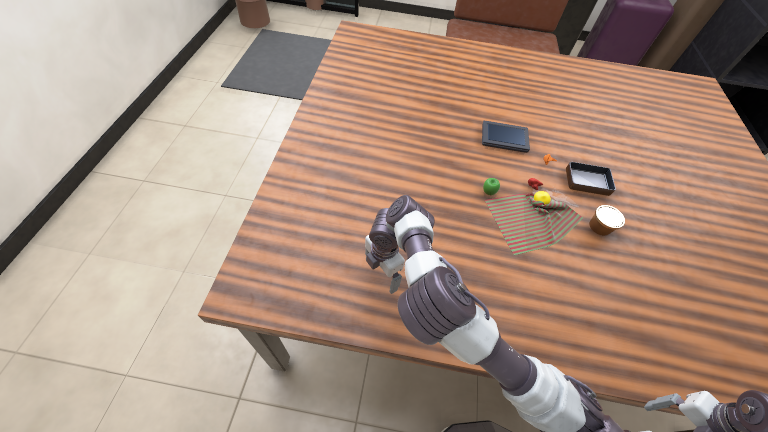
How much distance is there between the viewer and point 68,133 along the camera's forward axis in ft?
6.47

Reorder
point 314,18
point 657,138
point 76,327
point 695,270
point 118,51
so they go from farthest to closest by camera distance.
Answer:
point 314,18 → point 118,51 → point 76,327 → point 657,138 → point 695,270

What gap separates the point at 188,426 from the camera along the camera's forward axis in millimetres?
1434

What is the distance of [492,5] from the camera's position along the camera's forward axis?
236.7 centimetres

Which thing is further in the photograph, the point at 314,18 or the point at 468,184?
the point at 314,18

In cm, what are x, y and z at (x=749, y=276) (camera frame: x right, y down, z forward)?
(114.6, 19.0, 112.1)

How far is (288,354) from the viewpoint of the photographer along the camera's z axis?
5.126 ft

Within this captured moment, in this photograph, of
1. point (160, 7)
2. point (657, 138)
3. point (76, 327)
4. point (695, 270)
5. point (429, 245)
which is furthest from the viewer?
point (160, 7)

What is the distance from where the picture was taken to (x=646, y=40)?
103.45 inches

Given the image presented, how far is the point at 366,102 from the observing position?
1.49 m

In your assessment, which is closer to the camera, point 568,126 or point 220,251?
point 568,126

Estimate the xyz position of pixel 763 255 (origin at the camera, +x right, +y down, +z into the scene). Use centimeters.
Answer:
(124.4, 12.9, 117.2)

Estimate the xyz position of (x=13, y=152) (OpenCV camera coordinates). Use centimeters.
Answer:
(-177.8, -30.5, 171.6)

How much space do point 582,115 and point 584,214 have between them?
1.819ft

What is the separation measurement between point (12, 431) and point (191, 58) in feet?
8.37

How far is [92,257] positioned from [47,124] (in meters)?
0.73

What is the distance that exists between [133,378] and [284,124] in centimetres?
168.0

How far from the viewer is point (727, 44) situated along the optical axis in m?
2.23

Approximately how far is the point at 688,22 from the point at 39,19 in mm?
3839

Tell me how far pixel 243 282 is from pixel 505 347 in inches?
28.32

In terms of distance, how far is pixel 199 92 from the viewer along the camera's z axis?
261.6 cm

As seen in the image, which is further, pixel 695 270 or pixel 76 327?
pixel 76 327

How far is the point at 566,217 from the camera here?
1207 millimetres
